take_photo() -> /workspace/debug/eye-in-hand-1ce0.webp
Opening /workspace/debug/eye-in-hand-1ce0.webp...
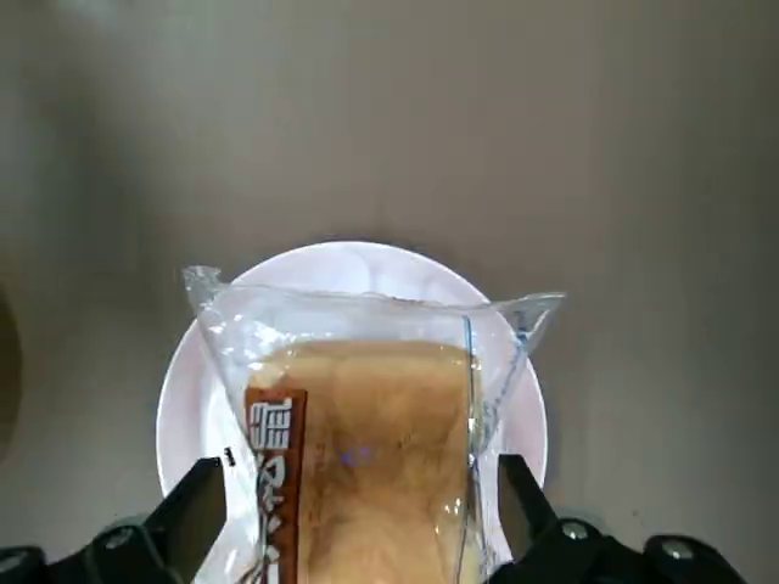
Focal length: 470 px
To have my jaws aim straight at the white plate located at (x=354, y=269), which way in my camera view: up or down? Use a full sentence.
To line up on the white plate located at (x=354, y=269), the camera view shows the gripper should go up.
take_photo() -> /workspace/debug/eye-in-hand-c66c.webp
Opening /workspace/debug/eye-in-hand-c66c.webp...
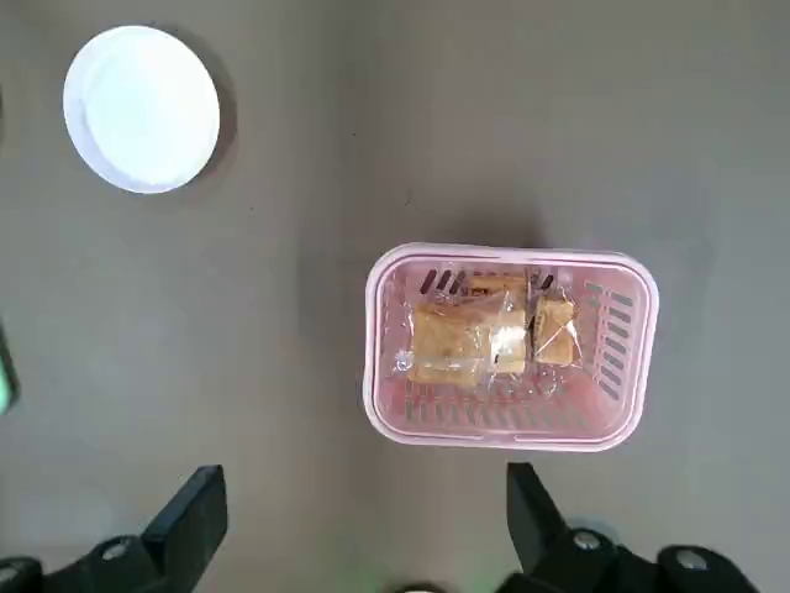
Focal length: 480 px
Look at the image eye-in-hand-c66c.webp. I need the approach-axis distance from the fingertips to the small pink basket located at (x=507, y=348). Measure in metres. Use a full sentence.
The axial distance from the jaws to the small pink basket located at (x=507, y=348) is 0.345 m.
